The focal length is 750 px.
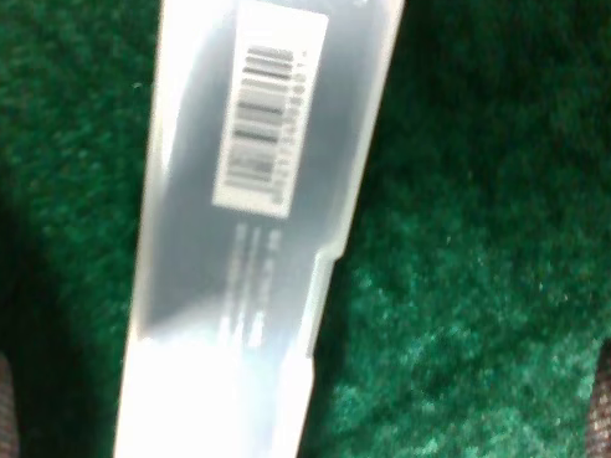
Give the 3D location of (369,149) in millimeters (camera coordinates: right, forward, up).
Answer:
(12, 137, 15)

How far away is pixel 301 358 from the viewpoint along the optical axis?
0.141 meters

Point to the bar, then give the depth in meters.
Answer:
(253, 219), 0.126 meters

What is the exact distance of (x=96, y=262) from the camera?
14.9 cm

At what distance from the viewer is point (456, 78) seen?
13.1cm

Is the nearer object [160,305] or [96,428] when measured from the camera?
[160,305]

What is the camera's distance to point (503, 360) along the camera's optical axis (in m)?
0.157

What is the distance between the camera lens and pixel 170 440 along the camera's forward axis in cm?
14.8

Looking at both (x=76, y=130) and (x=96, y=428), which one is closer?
(x=76, y=130)

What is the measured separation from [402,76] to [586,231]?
4.6cm

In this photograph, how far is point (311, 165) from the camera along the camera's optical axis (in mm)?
122

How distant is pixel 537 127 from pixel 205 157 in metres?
0.059

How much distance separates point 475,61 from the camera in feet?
0.427

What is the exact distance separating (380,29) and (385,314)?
0.062 meters

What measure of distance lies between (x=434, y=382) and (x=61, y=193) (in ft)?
0.280

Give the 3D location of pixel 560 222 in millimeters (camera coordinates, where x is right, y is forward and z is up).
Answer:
(47, 143, 1)

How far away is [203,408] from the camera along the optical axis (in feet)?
0.474
